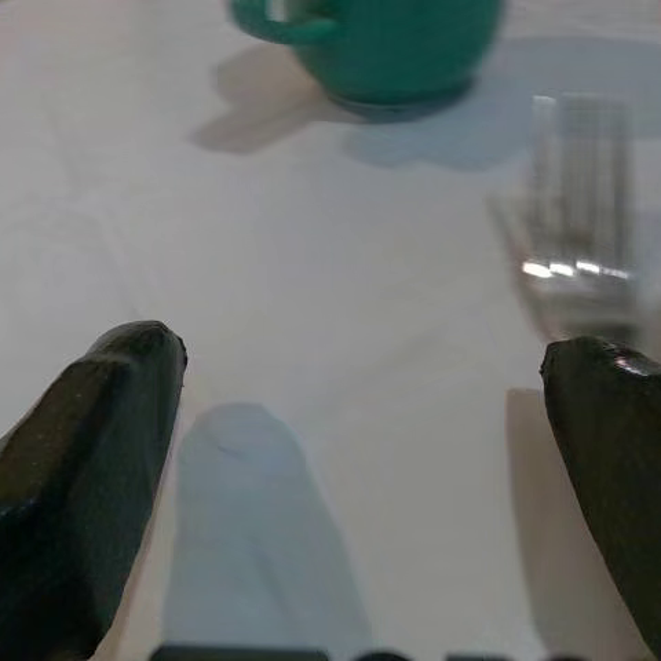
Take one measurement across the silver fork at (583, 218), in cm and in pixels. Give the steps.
Physical size ≈ 3.3 cm
Opposite edges: (502, 221), (631, 217)
Size in pixels = √((631 - 502)² + (221 - 217)²) = 129 px
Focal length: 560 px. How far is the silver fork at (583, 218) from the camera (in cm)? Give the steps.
Distance = focal length × physical size / size in pixels = 560 × 3.3 / 129 = 14.3 cm
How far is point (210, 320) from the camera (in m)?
0.132
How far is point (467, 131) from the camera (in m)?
0.183
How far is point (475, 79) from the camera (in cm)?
20.7
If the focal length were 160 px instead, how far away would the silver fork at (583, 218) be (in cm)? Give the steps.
Distance = focal length × physical size / size in pixels = 160 × 3.3 / 129 = 4.1 cm
